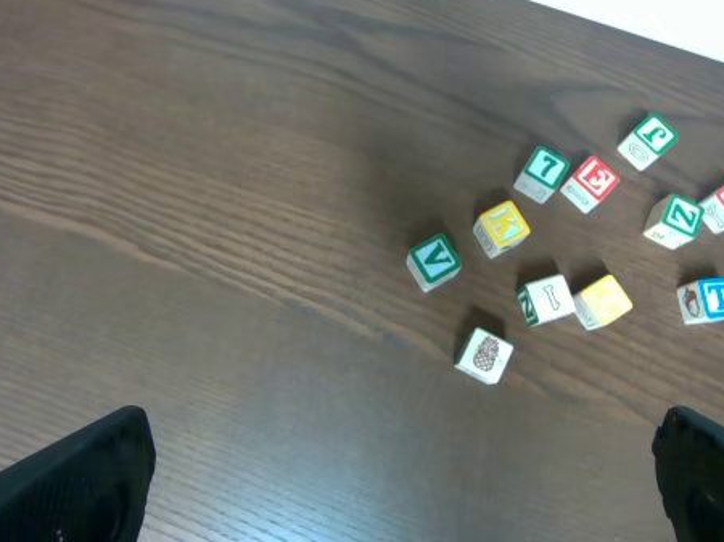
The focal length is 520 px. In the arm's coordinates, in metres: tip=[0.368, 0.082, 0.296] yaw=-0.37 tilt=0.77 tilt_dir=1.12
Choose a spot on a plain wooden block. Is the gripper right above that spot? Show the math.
Plain wooden block: at (486, 351)
Spot straight below the gripper: (365, 423)
Offset right in the image ≈ 0.085 m
Offset up in the image ≈ 0.050 m
Image right, in the arm's axes = (cos(yaw), sin(yaw)) = (cos(-0.37), sin(-0.37)) = (0.932, -0.362)
Image up, in the arm's axes = (-sin(yaw), cos(yaw)) = (0.362, 0.932)
Move = offset right * image right + offset up * image up = 0.085 * (0.932, -0.362) + 0.050 * (0.362, 0.932) = (0.097, 0.016) m
Target = tip + move = (0.368, 0.082) + (0.097, 0.016) = (0.465, 0.098) m
Distance to move = sqrt(0.097^2 + 0.016^2) = 0.098 m
Lined up (within 0.02 m)? 0.098 >= 0.02, so no
